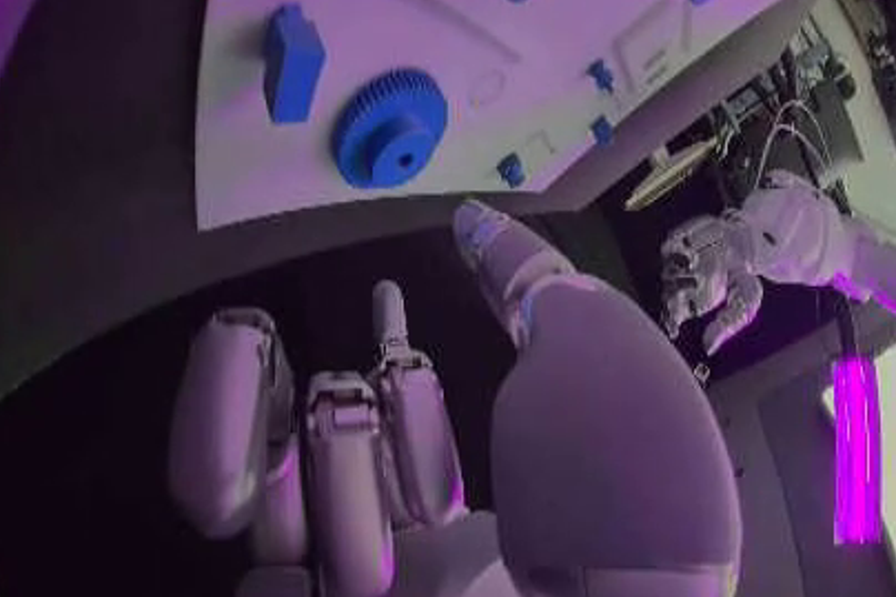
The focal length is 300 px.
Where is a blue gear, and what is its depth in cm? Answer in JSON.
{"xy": [391, 127], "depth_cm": 12.1}
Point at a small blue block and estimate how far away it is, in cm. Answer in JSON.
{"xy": [291, 56], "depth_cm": 5.8}
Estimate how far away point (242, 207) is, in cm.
12.4
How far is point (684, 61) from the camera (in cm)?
21.3
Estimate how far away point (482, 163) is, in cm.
23.8
